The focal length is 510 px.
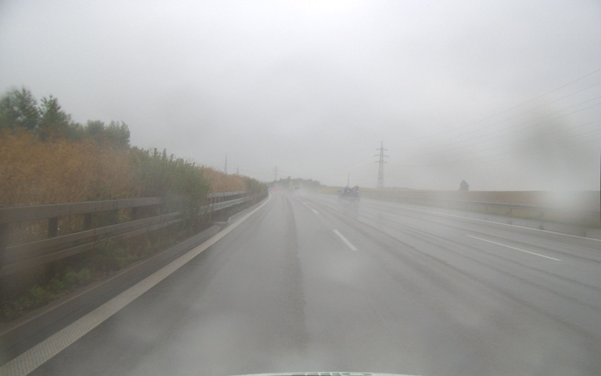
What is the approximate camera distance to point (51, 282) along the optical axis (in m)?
6.90

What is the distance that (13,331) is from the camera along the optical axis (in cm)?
494

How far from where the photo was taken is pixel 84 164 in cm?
991

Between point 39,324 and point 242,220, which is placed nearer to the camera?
point 39,324

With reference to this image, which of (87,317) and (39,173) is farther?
(39,173)

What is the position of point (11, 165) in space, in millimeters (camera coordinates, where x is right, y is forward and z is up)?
(-4220, 7262, 266)

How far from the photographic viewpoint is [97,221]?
969 cm

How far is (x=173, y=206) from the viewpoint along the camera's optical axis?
45.7ft

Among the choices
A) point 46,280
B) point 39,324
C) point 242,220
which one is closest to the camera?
point 39,324

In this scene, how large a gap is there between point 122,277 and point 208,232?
7.68 metres

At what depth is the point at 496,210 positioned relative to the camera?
34.2m

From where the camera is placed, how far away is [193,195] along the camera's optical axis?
1511cm

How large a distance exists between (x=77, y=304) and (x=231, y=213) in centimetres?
1889

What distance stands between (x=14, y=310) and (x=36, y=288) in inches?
42.8

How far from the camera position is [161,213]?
41.6 feet

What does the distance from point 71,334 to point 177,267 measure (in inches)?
180

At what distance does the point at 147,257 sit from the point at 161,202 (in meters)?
3.50

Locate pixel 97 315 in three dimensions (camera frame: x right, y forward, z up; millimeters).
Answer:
(-2494, 6060, -1487)

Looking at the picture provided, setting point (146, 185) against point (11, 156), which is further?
point (146, 185)

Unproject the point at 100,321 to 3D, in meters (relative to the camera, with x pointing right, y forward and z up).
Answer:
(-2.33, 5.77, -1.48)

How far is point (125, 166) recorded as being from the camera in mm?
12347

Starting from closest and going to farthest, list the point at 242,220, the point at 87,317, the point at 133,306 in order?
the point at 87,317, the point at 133,306, the point at 242,220

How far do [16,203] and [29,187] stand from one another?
346 millimetres
